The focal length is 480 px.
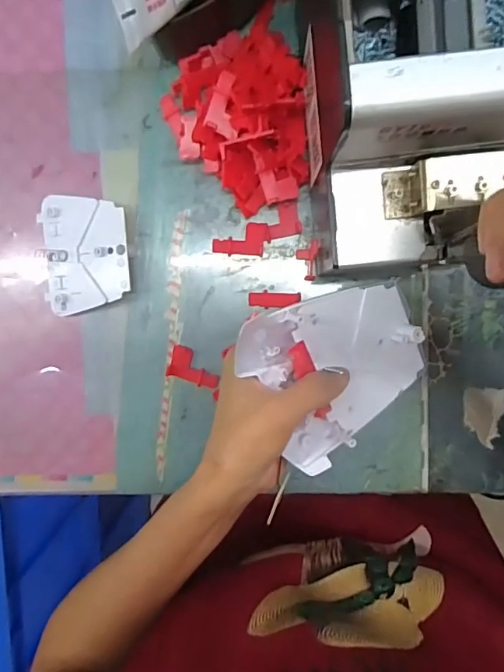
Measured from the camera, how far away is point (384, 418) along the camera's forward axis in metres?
0.35

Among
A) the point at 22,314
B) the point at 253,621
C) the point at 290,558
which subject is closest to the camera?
the point at 253,621

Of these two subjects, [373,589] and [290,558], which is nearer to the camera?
[373,589]

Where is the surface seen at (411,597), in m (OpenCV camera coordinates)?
(0.090, 0.149, 0.272)

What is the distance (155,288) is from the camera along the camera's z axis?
34.6 centimetres

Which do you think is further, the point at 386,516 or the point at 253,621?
the point at 386,516

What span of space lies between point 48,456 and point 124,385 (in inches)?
3.14

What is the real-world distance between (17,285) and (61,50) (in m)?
0.17

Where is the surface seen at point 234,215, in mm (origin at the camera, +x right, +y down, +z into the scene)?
(-12, -86, 341)

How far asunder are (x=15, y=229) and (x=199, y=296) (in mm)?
141

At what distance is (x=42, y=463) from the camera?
14.11 inches

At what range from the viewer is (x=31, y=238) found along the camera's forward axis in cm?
34.5

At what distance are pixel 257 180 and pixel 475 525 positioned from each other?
0.35 metres

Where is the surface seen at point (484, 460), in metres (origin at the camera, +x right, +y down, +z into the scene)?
(0.171, 0.091, 0.352)

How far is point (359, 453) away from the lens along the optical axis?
0.35m

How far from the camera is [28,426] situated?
1.168 ft

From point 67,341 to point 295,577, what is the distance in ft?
0.74

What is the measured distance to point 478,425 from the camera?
0.35 meters

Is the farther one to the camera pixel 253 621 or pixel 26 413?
pixel 26 413

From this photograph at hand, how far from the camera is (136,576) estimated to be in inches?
12.05

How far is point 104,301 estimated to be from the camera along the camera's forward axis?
33.3cm

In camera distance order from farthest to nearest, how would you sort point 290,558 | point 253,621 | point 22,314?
1. point 22,314
2. point 290,558
3. point 253,621
